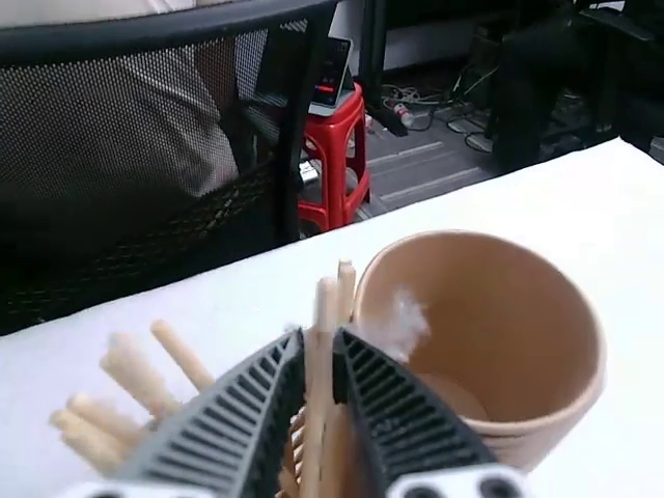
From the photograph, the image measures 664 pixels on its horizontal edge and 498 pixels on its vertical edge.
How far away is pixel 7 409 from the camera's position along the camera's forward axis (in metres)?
0.318

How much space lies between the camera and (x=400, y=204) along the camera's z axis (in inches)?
64.96

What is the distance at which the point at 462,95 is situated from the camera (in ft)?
7.197

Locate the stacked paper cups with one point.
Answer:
[498, 342]

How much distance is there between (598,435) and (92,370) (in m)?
0.352

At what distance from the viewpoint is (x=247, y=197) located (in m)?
0.659

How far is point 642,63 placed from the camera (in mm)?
1311

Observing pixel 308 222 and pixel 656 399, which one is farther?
pixel 308 222

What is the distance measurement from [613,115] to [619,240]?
1.275 m

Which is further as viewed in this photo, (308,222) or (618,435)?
(308,222)

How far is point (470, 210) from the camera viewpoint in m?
0.484

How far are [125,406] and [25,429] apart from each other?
6.3 centimetres

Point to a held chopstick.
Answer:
(326,296)

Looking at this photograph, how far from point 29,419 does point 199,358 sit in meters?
0.114

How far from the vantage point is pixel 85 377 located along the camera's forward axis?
338 mm

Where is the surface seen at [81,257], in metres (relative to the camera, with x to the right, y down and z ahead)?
(-0.312, 0.010, 0.582)

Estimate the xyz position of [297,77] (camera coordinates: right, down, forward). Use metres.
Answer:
(-0.041, -0.196, 0.534)

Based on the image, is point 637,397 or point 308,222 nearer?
point 637,397

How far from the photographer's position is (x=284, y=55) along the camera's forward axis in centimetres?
50.1
